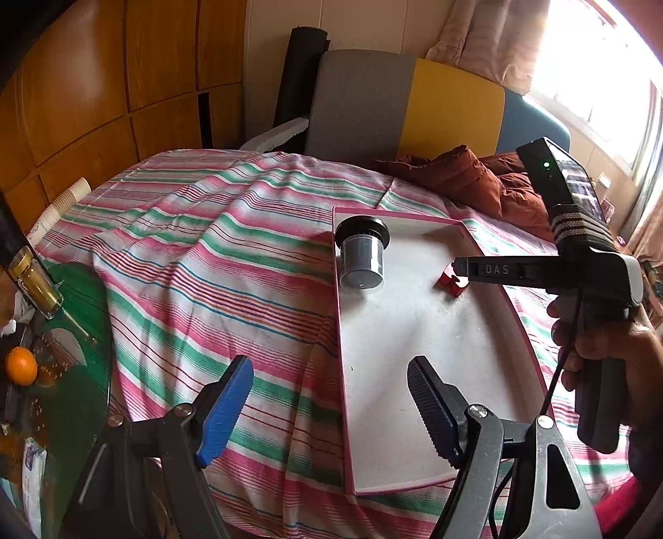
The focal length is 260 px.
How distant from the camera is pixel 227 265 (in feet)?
0.90

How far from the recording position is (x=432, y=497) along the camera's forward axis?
12.8cm

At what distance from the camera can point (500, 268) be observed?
0.14m

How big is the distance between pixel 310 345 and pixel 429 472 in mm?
147

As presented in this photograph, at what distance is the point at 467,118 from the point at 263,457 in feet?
3.60

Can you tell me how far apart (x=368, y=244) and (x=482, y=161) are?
2.167ft

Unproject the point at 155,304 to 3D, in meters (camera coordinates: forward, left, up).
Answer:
(0.228, 0.187, -0.016)

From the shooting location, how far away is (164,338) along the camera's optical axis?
0.656ft

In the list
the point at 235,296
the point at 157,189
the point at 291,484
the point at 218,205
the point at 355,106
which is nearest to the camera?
the point at 291,484

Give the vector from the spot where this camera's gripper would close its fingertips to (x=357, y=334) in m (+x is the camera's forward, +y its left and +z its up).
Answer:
(0.091, -0.026, -0.005)

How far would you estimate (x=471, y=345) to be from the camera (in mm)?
219

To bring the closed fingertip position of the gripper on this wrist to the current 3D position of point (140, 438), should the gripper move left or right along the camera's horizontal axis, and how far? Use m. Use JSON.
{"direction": "left", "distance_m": 0.059}

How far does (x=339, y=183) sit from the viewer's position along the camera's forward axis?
0.42 meters

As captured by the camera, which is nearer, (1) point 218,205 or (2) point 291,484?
(2) point 291,484

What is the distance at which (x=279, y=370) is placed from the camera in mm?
197

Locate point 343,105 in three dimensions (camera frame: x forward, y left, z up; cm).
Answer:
(80.8, -5.6, 72.2)

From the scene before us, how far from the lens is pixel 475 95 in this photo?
62.6 cm

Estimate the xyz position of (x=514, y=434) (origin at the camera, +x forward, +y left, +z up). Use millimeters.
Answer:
(55, -59, -46)

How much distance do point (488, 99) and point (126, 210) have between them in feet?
3.85

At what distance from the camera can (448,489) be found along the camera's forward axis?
5.16 inches

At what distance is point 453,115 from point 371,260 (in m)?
0.89

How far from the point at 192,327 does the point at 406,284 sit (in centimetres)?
22.2

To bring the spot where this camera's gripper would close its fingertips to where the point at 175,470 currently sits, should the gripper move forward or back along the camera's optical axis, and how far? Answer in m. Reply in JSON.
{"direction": "back", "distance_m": 0.088}

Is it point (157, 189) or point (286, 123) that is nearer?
point (157, 189)

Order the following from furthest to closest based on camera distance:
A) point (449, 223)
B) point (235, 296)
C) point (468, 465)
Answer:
point (449, 223)
point (235, 296)
point (468, 465)

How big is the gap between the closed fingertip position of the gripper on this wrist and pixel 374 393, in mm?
81

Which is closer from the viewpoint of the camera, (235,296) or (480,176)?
(235,296)
